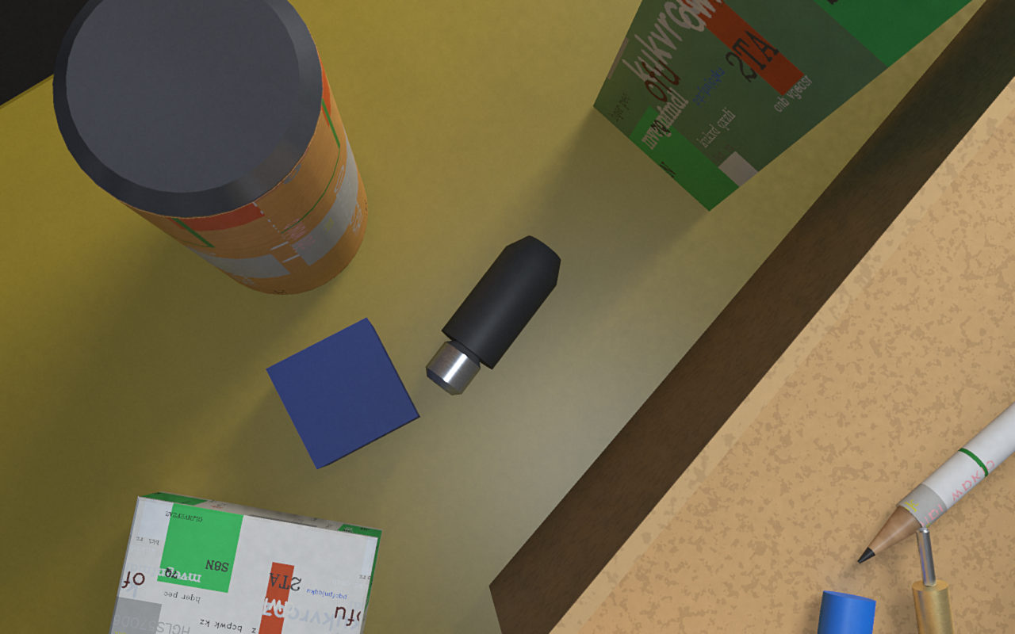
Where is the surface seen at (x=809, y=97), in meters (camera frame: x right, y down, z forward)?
(0.068, -0.050, 0.239)

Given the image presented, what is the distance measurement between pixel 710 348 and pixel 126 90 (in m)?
0.176

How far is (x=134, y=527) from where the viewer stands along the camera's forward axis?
0.986 ft

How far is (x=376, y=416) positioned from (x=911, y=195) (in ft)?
0.509

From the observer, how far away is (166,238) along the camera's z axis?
336mm

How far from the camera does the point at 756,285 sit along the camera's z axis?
323mm

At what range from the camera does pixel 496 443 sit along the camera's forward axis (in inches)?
13.23

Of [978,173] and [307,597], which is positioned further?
[978,173]

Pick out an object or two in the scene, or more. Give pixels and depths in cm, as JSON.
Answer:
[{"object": "can", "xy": [216, 133], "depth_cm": 20.6}, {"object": "plug", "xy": [495, 313], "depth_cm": 32.0}]

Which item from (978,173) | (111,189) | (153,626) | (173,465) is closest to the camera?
(111,189)

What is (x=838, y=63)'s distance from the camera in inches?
8.61

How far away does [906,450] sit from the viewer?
1.118ft

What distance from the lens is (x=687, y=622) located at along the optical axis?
33.1cm

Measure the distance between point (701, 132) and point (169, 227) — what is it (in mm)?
152

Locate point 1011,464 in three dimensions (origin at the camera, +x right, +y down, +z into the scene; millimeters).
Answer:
(163, 48, 342)

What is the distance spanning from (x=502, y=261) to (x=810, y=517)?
128 millimetres

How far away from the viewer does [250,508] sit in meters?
0.324

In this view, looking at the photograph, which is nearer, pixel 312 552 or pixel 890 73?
pixel 312 552
